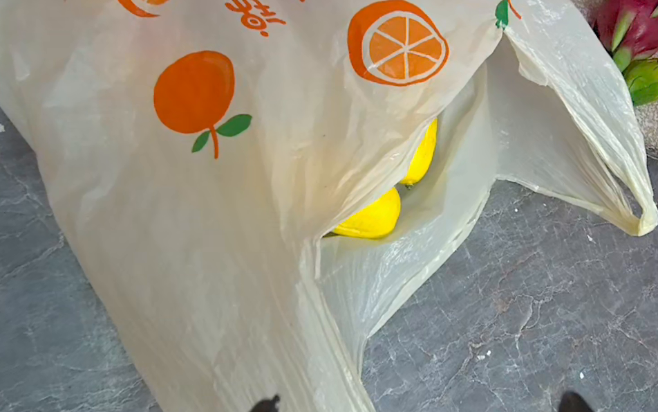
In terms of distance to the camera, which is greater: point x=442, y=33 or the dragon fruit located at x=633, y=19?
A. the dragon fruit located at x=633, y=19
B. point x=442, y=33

A.

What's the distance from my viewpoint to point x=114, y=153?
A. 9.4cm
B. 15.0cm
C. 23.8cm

C.

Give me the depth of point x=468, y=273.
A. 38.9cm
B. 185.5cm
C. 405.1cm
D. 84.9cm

A.

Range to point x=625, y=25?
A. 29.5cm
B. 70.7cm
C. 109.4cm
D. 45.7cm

D.

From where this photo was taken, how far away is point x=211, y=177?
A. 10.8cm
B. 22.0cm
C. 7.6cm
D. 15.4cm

B.

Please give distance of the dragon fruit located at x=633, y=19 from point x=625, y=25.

1.0cm

